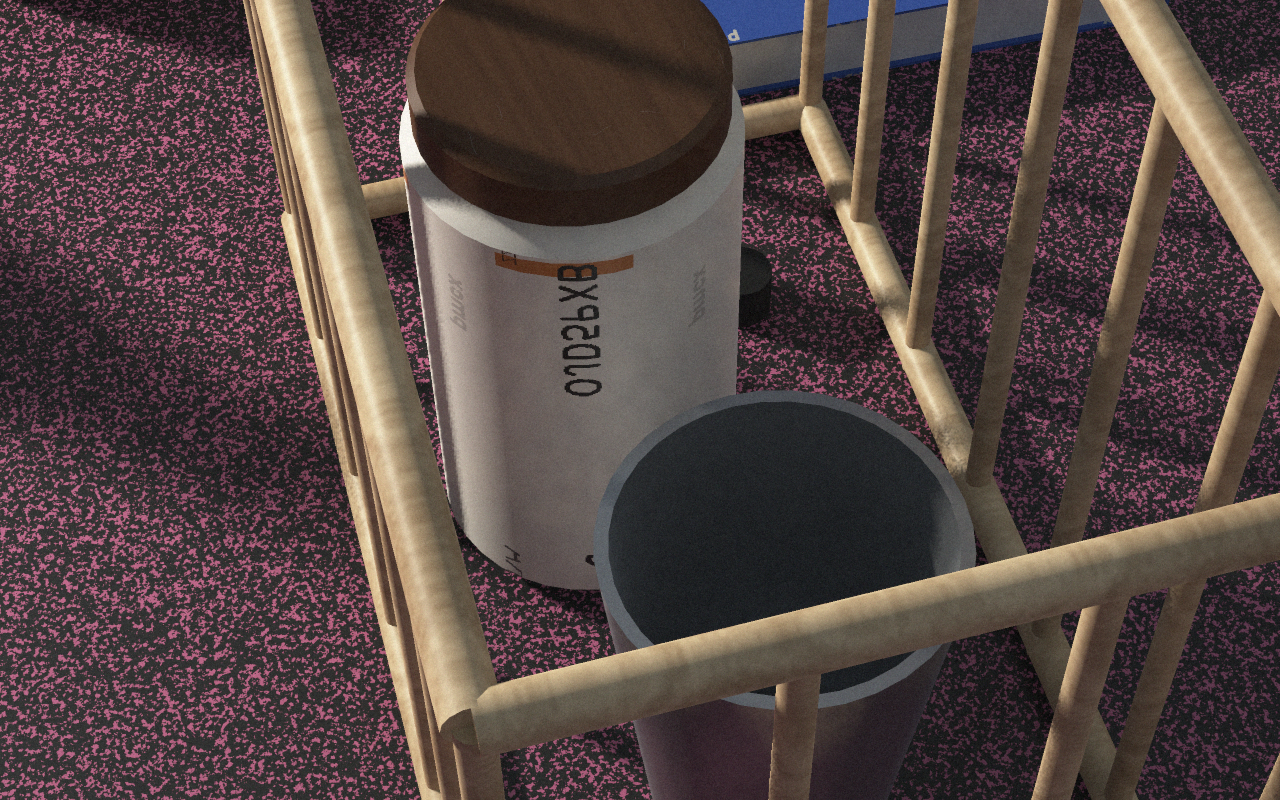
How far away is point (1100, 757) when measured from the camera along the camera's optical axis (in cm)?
54.5

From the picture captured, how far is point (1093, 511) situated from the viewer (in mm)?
601

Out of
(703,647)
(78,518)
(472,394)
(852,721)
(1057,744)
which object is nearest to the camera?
(703,647)

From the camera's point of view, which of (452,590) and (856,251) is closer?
(452,590)

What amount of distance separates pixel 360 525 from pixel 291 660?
3.8 cm

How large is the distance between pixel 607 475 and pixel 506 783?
79 mm

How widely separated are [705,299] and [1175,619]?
0.122 metres

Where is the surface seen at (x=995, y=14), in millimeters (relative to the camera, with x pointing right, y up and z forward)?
(106, 115, 693)

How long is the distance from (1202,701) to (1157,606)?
28 millimetres

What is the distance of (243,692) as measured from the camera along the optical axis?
57.1 centimetres

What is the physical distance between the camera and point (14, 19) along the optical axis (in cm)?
71.5

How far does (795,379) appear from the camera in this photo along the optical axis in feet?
2.059

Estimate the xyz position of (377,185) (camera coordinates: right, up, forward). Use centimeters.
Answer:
(-7.4, 6.1, 65.6)

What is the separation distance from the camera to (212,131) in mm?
685

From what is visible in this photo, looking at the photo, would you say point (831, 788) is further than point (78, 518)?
No

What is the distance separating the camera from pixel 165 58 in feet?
2.308

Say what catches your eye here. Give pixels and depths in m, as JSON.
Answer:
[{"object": "jar", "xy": [569, 251], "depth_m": 0.479}]

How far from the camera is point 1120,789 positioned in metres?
0.532
